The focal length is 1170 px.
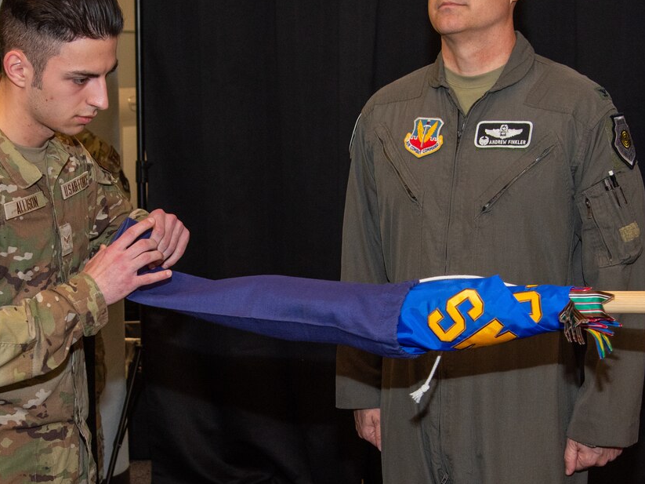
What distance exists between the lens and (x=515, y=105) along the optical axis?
2276mm

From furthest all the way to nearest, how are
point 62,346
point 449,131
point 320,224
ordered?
point 320,224 > point 449,131 > point 62,346

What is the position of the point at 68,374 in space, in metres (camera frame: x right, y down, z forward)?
(-0.48, 0.25, 2.18)

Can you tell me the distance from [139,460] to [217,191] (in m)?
1.34

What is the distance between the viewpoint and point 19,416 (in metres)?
2.05

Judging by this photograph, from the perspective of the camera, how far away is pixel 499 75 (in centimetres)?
230

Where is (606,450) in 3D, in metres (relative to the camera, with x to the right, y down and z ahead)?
(0.53, 0.39, 2.24)

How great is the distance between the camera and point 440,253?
2269 millimetres

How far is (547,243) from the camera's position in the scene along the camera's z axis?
225cm

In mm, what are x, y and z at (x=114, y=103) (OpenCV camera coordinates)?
(-794, -529, 4443)

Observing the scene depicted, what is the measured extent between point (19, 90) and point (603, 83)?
219 centimetres

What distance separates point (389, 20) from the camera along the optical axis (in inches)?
161

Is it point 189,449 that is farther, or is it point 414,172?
point 189,449

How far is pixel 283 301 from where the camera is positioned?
2177 mm

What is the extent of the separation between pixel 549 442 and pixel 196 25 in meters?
2.66

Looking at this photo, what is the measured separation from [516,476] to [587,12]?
1.94 meters

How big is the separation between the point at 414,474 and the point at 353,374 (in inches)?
11.4

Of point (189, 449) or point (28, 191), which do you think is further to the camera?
point (189, 449)

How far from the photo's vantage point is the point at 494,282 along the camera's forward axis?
198 centimetres

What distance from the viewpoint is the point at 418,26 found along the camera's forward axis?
13.3 ft

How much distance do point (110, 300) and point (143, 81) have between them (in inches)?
97.0

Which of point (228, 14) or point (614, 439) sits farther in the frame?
point (228, 14)

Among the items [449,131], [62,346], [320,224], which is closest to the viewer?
[62,346]
